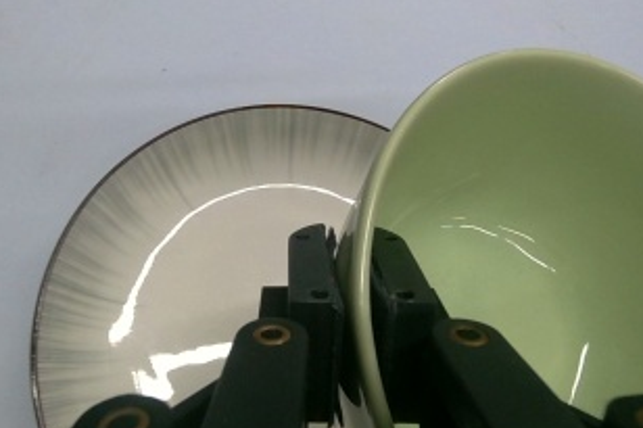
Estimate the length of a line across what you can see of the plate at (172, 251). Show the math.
Actual size ≈ 14.7 cm
Edges: (39, 423), (299, 107)
Size in the image = √((299 - 39)² + (423 - 107)²) = 409 px
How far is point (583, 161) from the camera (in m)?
0.111
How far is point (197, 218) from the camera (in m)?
0.187
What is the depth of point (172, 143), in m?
0.177
